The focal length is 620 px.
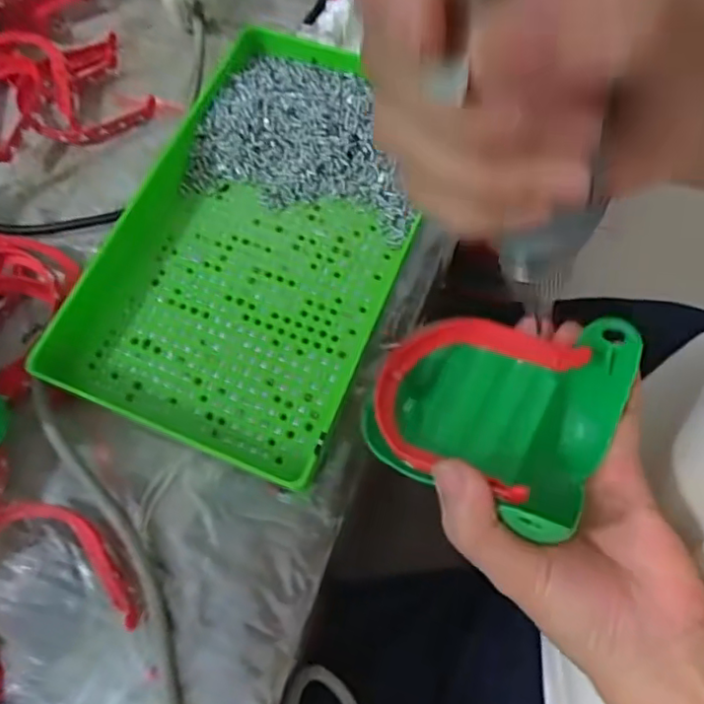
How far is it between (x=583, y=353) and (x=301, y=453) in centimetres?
13.9

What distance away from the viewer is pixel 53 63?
1.326 feet

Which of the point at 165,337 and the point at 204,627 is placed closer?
the point at 204,627

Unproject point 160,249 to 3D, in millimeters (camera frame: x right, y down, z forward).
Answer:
(-108, -57, 348)

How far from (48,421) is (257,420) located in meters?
0.099

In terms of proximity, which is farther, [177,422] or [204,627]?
[177,422]

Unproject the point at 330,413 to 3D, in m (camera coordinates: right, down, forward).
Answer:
(-0.011, 0.031, 0.311)

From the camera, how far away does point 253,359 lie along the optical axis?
0.321 m

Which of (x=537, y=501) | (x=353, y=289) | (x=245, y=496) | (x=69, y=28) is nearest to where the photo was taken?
(x=537, y=501)

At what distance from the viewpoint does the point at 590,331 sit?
0.821 feet

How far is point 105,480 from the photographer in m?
0.309

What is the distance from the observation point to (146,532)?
30.0 centimetres

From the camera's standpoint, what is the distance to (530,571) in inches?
9.11

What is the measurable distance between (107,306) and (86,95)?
0.175 metres

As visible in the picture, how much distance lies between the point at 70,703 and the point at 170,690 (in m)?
0.044

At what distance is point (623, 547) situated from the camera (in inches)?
9.86

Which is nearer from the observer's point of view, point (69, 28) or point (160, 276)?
point (160, 276)

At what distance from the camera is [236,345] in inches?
12.77

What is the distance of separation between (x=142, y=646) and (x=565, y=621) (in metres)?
0.183

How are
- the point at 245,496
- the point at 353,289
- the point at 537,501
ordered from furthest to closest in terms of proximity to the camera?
the point at 353,289
the point at 245,496
the point at 537,501

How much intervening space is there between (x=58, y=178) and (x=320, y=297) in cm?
19.5

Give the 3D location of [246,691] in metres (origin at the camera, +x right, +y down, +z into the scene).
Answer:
(-0.047, 0.151, 0.275)

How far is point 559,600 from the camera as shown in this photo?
0.762 feet
